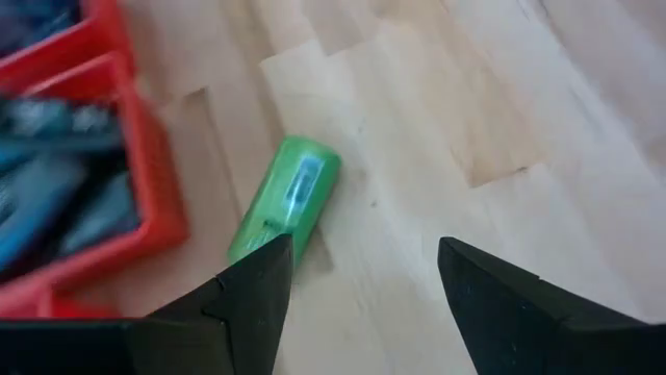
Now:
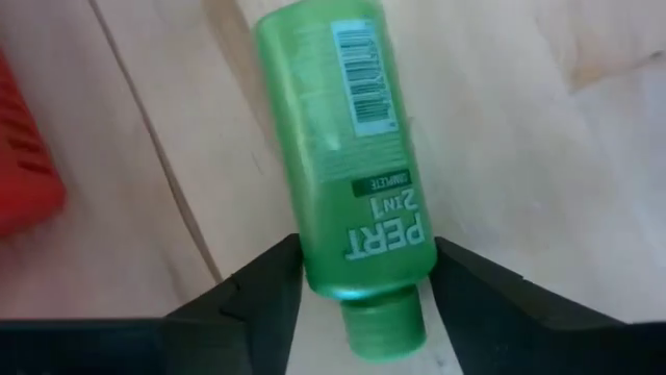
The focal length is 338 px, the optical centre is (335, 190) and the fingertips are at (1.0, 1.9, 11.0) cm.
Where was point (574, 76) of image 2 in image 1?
[472, 178]
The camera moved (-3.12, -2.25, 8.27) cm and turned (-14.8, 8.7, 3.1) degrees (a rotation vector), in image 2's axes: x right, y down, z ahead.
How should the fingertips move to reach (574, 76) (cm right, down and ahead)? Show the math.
Match in image 1: (472, 178)
Lens distortion: small
Without the rotation = (472, 178) rotated by (14.8, -8.7, -3.1) degrees = (417, 84)
Shift in x = 417 − 574 = -157 px
Pixels from centre = 417 − 335 = 82 px
Depth = (focal length × move right − pixels from centre × move ahead) / shift = (338 × (-3.12) − 82 × 8.27) / (-157) = (-1054.56 − 678.14) / (-157) = -1732.7 / (-157) = 11.0 cm
Right of the camera = (x − centre x) × depth / focal length = (574 − 335) × 11.0 / 338 = 7.8 cm
Down from the camera = (y − centre y) × depth / focal length = (76 − 190) × 11.0 / 338 = -3.7 cm
From the fingertips = (right, down, depth) − fingertips = (7.8, -3.7, 11.0) − (1.0, 1.9, 11.0) = (6.8, -5.6, 0.0) cm
Would the fingertips close on that exact spot? no
